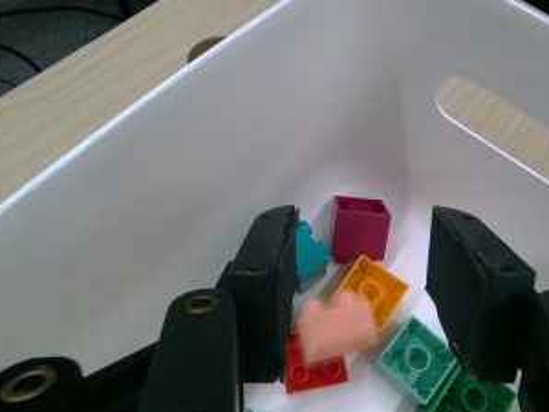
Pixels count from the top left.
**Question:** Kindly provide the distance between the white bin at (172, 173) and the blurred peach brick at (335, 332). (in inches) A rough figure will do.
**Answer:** I'd say 3 inches.

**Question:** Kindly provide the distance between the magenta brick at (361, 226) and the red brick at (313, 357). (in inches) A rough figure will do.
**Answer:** I'd say 3 inches.

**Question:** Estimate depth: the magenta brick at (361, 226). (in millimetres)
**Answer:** The camera is 226 millimetres from the magenta brick at (361, 226).

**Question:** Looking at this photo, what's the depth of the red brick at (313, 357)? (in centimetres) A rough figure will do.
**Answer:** Depth: 16 centimetres.

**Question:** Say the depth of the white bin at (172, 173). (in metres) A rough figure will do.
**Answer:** About 0.14 metres from the camera.

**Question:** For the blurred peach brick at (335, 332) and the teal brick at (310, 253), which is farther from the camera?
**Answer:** The teal brick is further away.

